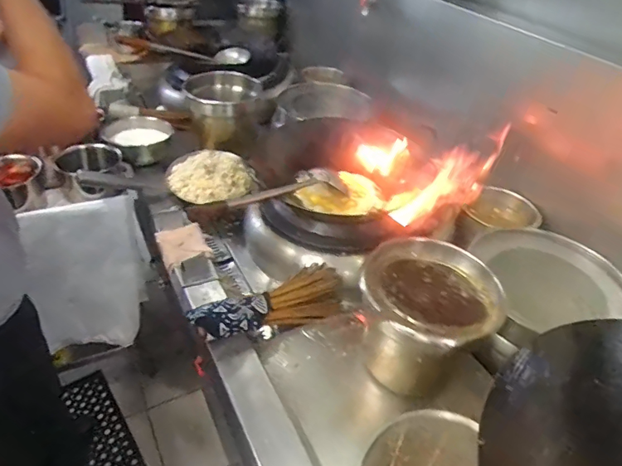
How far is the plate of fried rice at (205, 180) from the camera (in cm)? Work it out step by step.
Edges: (166, 183), (250, 169)
Physical size: about 22.7 cm
Size in the image = sqrt((250 - 166)^2 + (183 - 169)^2) = 85 px
Focal length: about 460 px
Distance from the camera = focal length * physical size / size in the image = 460 * 22.7 / 85 = 122.8 cm
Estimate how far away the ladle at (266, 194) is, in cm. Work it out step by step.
Edges: (186, 208), (341, 179)
Physical size: about 34.8 cm
Size in the image = sqrt((341 - 186)^2 + (208 - 179)^2) = 158 px
Distance from the camera = focal length * physical size / size in the image = 460 * 34.8 / 158 = 101.3 cm
